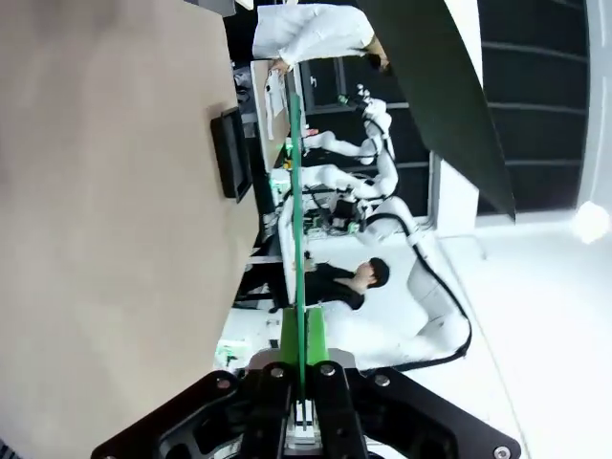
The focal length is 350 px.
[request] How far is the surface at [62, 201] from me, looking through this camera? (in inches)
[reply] The camera sees the surface at [62, 201] at a depth of 9.5 inches.
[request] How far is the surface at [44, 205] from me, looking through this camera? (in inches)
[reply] The camera sees the surface at [44, 205] at a depth of 8.6 inches.
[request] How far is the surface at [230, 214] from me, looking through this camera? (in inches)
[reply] The camera sees the surface at [230, 214] at a depth of 28.5 inches.
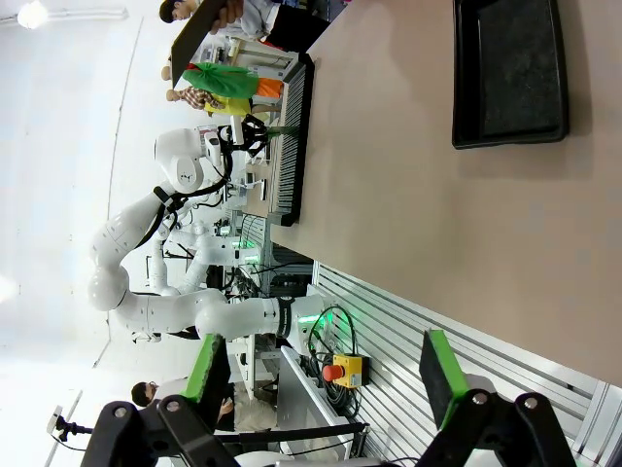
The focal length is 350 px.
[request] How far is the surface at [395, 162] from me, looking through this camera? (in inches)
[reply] The camera sees the surface at [395, 162] at a depth of 19.6 inches.
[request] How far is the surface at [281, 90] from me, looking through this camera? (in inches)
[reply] The camera sees the surface at [281, 90] at a depth of 150.0 inches.
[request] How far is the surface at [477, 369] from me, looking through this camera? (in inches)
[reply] The camera sees the surface at [477, 369] at a depth of 19.0 inches.
